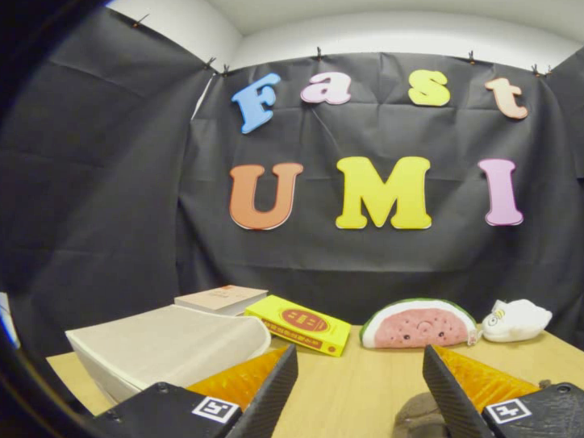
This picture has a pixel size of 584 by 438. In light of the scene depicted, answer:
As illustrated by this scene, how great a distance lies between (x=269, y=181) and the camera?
1096 mm

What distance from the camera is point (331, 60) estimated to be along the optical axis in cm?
107.9

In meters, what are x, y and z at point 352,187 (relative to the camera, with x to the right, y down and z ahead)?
(0.227, -0.138, 0.963)

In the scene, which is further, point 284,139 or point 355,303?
point 284,139

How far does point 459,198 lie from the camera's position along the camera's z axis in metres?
0.811

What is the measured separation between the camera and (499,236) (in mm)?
729

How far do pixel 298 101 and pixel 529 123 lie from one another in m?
1.073

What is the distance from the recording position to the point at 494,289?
0.707 meters

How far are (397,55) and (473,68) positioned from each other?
39.1 centimetres

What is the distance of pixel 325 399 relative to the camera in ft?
1.072

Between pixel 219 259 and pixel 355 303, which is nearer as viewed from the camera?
pixel 355 303

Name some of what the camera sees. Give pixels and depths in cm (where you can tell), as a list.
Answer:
- wooden table (348, 421): 25.6 cm
- pale grey storage box (167, 348)

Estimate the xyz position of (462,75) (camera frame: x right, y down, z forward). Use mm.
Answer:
(726, -823, 853)

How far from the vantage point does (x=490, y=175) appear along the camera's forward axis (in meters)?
0.772

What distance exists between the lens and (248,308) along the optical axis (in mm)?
625

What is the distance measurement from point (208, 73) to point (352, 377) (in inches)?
64.56

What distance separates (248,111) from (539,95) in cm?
144.9

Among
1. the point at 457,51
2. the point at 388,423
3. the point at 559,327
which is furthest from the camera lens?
the point at 457,51
